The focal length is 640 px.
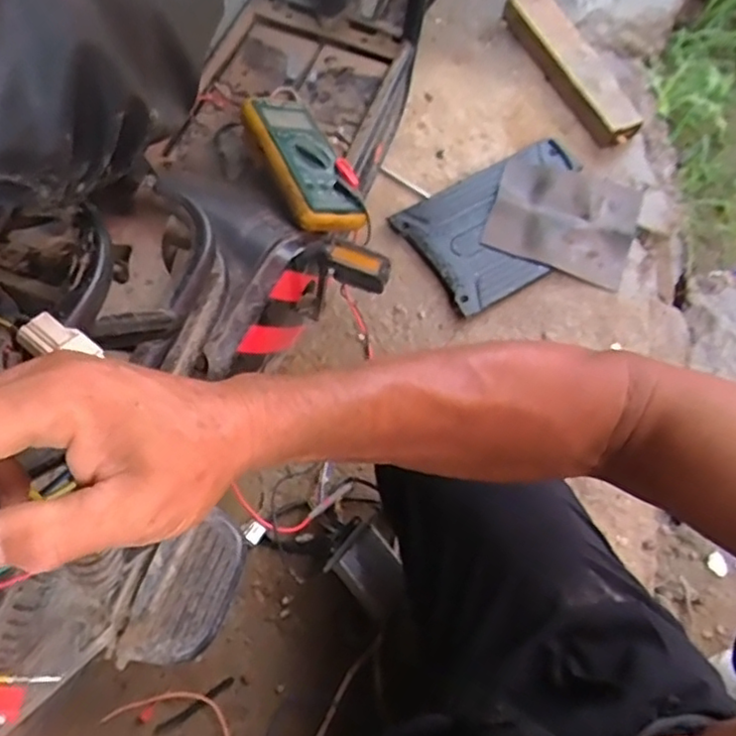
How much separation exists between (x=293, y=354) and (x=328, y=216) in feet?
1.112

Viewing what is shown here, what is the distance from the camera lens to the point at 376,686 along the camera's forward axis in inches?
31.26

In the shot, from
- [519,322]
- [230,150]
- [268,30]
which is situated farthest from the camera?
[519,322]

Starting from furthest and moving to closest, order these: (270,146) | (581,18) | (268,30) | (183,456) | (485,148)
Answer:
(581,18)
(485,148)
(268,30)
(270,146)
(183,456)

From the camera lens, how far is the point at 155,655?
58.0 cm

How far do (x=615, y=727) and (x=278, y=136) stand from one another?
64.0 centimetres

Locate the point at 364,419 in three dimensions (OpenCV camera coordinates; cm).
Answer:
(-0.2, 2.5, 31.1)

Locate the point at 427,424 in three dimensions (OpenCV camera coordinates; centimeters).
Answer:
(3.0, 2.9, 32.7)

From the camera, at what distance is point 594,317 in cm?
102.2

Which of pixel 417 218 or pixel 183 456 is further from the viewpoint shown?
pixel 417 218

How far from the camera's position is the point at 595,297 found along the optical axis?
103.7cm

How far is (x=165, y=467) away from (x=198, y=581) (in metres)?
0.410

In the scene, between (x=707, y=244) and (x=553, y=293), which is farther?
(x=707, y=244)

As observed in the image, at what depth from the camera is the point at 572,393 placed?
1.143 ft

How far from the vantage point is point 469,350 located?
35.0 centimetres

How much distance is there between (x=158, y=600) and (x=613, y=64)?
1260mm

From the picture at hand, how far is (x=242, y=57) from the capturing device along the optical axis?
88.7 cm

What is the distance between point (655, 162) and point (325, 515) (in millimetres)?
939

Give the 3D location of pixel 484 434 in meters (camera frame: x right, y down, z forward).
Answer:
(0.063, 0.036, 0.345)

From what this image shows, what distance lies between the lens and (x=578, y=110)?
119.9 cm

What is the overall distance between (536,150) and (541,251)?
232mm

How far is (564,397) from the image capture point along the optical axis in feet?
1.141
